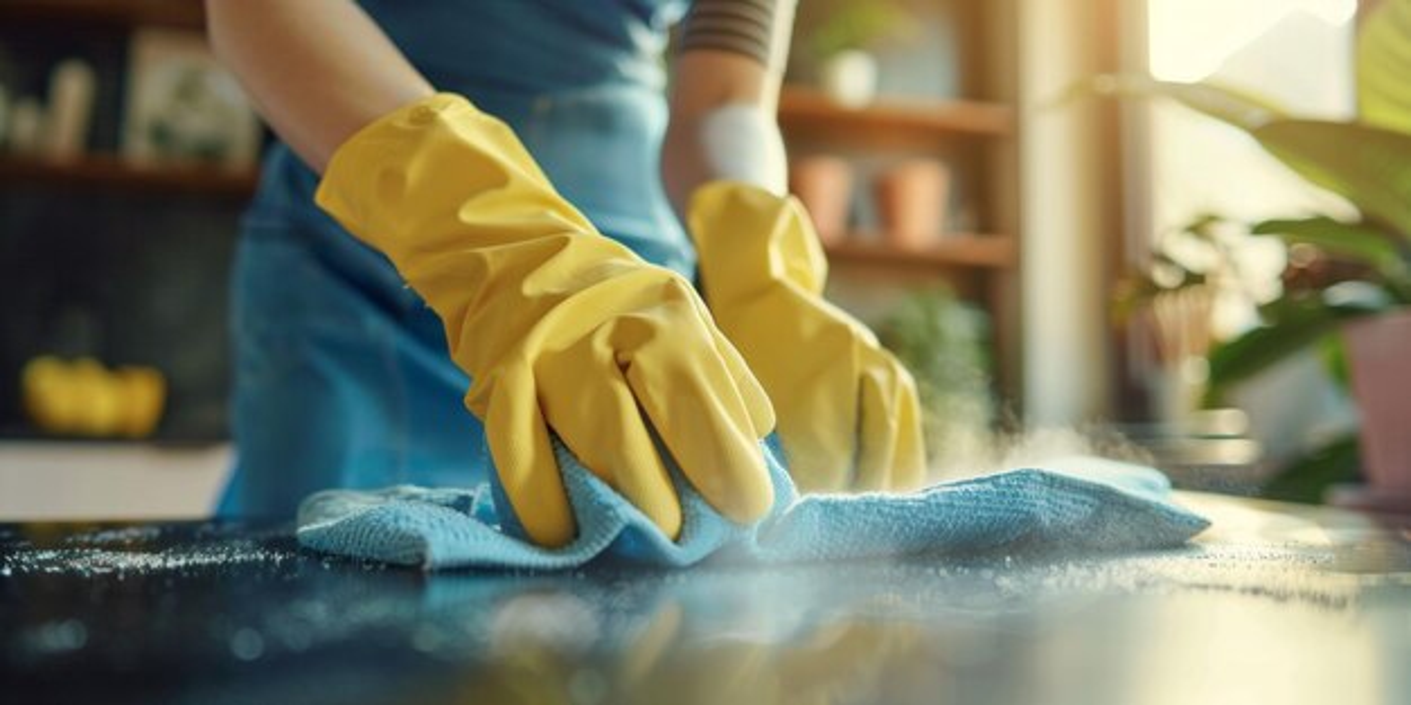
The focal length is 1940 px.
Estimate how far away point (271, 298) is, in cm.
108.5
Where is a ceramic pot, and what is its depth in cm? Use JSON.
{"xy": [913, 203], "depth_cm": 244.8}
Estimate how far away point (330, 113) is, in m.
0.908
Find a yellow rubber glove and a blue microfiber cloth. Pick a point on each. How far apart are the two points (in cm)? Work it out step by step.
Yellow rubber glove: pixel (553, 320), depth ≈ 80.4 cm
Blue microfiber cloth: pixel (778, 539), depth ≈ 78.3 cm
Difference across the image ≈ 12.8 cm
Depth difference = 80.4 - 78.3 = 2.1 cm
Straight-line distance = sqrt(difference across the image^2 + depth difference^2) = sqrt(12.8^2 + 2.1^2) = 13.0 cm
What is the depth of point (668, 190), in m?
1.180
